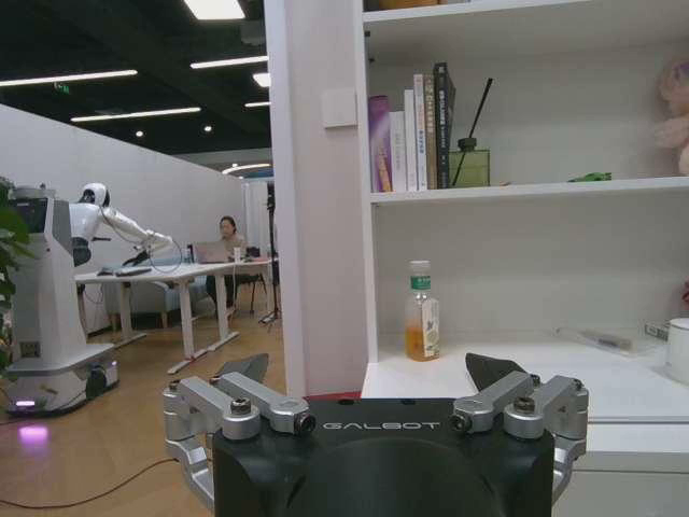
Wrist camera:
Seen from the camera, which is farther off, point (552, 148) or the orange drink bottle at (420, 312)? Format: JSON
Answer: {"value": "point (552, 148)"}
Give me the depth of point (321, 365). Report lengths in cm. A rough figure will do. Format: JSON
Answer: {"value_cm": 114}
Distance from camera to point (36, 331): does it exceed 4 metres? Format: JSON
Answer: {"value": false}
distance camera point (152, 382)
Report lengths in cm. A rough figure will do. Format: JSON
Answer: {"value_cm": 297}
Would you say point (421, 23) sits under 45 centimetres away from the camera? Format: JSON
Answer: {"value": false}
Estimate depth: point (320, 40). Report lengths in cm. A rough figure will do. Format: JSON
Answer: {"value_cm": 107}
